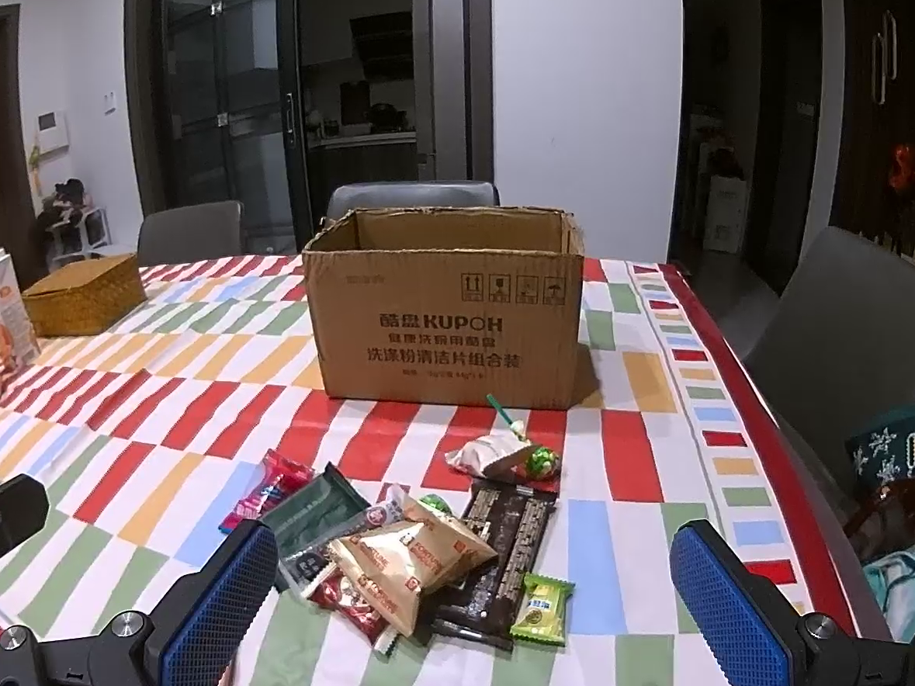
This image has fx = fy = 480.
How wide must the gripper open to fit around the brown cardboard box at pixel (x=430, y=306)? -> 22.9 centimeters.
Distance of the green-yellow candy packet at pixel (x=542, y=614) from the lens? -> 25.0 centimeters.
